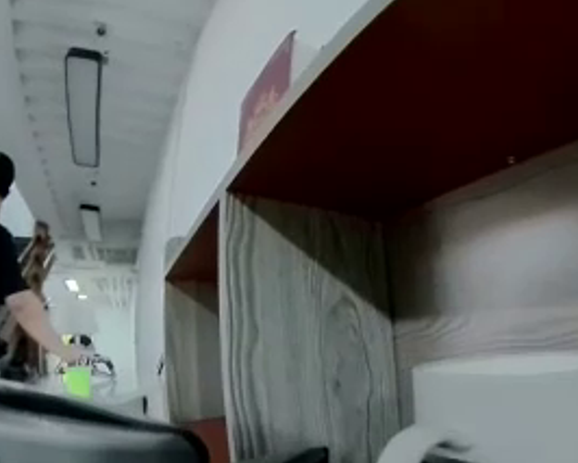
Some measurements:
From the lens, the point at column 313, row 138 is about 15.9 centimeters away.
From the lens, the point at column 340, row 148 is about 16.6 centimeters away.
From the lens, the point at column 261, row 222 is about 21.5 centimeters away.
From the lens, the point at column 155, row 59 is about 207.7 centimeters away.
